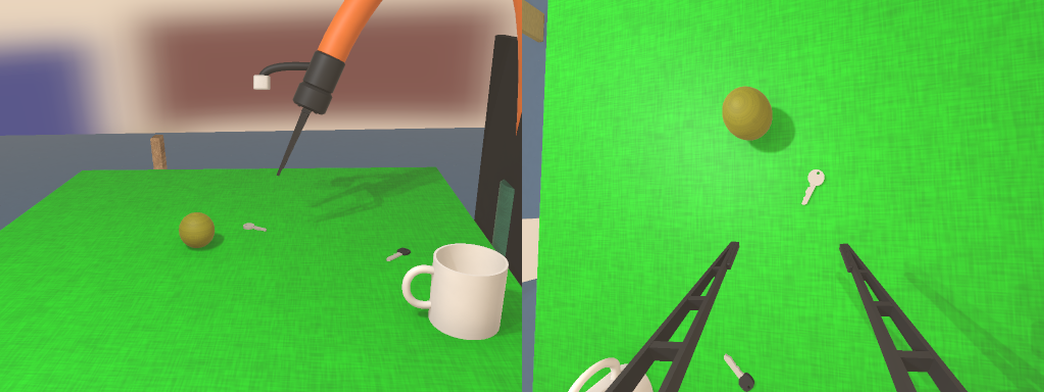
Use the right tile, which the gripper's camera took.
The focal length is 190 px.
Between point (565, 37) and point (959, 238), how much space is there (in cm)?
69.3

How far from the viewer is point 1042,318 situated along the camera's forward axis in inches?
7.82

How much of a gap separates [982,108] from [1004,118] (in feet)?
0.079

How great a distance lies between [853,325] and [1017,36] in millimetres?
380

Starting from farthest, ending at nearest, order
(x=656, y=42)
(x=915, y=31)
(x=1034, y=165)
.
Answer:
(x=656, y=42), (x=915, y=31), (x=1034, y=165)

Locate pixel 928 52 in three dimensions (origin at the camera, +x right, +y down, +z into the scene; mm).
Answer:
(176, -173, 230)

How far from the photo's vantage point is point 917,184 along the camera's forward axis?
0.226 meters

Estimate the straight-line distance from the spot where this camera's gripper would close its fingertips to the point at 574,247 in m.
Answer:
0.402

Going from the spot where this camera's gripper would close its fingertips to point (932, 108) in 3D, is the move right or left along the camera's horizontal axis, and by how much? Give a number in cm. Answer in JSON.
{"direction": "right", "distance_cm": 17.3}

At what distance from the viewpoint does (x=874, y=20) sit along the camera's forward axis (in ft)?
0.799

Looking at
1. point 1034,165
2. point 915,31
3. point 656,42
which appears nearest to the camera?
point 1034,165

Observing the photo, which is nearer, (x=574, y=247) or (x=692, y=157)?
(x=692, y=157)

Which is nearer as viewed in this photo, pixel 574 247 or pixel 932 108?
pixel 932 108

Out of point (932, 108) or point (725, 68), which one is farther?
point (725, 68)

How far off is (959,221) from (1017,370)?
0.163 m

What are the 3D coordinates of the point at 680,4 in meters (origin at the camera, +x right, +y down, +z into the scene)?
(-0.162, -0.301, 0.301)

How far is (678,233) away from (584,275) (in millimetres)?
189

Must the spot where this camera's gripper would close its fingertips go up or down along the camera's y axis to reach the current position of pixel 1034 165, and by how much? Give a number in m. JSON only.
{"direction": "up", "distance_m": 0.069}

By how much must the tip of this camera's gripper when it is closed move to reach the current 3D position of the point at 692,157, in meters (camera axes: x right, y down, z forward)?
(-0.139, -0.092, 0.148)

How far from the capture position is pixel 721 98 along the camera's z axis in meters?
0.280

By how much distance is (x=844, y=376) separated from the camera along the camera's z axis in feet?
0.762

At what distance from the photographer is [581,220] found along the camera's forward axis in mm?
320

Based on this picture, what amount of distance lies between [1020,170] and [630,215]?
51.2 centimetres

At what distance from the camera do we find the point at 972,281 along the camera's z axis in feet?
0.695

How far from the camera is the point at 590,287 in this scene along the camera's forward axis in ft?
1.018

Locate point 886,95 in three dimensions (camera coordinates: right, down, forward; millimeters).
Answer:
(129, -125, 237)

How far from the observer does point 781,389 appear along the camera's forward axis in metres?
0.246
